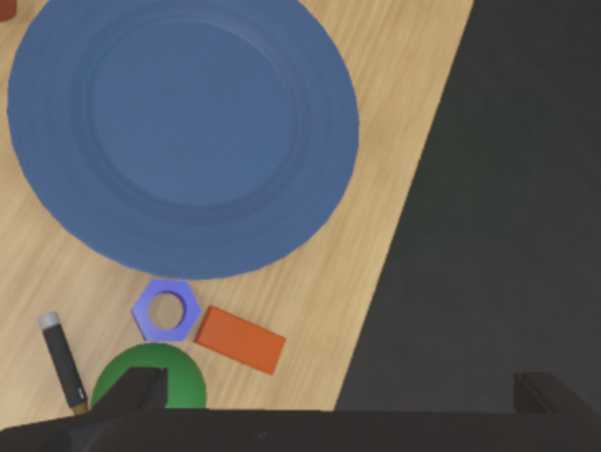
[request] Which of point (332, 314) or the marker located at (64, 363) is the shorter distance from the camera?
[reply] The marker located at (64, 363) is closer to the camera.
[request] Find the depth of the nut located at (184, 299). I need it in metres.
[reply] The depth is 0.39 m.
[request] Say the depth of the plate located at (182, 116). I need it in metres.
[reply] Looks like 0.43 m.
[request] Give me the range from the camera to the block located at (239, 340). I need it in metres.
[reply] About 0.40 m from the camera.
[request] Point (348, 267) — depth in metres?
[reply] Close to 0.45 m.
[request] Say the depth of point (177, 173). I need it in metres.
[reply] Somewhere near 0.42 m.
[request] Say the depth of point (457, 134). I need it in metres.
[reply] Somewhere near 1.26 m.
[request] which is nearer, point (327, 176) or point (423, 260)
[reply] Point (327, 176), by the look of it.
